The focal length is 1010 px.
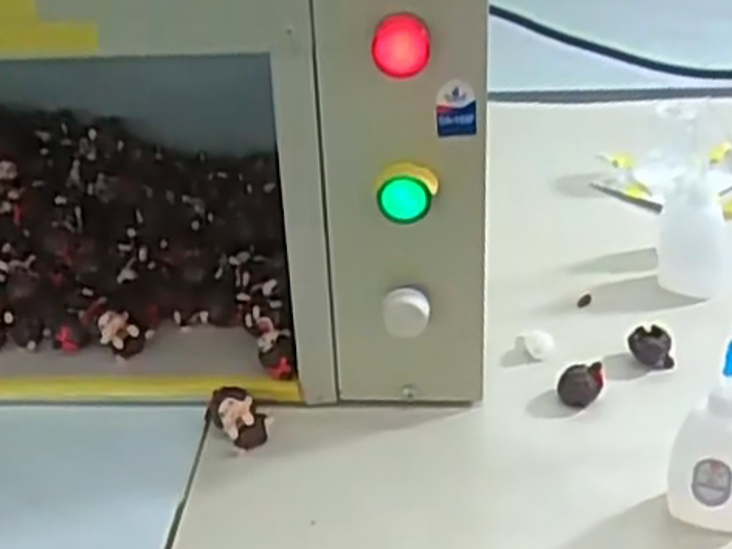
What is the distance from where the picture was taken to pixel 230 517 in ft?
1.757

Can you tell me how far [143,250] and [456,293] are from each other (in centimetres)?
23.9

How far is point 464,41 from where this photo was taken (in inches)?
20.20

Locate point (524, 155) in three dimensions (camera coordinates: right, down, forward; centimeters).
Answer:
(14.2, -10.6, 89.9)

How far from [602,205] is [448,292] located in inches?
12.74

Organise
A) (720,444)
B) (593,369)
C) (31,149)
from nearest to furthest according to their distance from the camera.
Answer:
(720,444), (593,369), (31,149)

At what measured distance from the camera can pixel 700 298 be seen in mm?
699

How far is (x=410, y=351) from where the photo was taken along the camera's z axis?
577mm

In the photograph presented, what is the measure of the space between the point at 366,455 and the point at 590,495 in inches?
4.97

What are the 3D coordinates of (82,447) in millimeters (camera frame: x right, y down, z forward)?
(-164, 100, 588)

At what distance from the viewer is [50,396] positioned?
0.619 metres

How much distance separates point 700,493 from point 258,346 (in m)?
0.267

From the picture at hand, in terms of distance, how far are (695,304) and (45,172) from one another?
0.503m

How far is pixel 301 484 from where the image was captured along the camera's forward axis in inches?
21.78

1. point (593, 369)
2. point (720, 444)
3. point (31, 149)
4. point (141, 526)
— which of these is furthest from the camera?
point (31, 149)

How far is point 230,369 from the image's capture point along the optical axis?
24.26 inches

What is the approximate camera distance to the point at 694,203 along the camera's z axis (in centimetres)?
69.4

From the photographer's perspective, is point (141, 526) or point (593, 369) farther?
point (593, 369)

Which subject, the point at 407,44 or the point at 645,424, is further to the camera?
the point at 645,424

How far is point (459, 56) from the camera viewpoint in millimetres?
506

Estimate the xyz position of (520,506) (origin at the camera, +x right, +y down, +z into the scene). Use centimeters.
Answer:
(8.2, 12.4, 53.7)

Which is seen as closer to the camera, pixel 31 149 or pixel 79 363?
pixel 79 363

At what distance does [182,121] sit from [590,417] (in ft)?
1.411
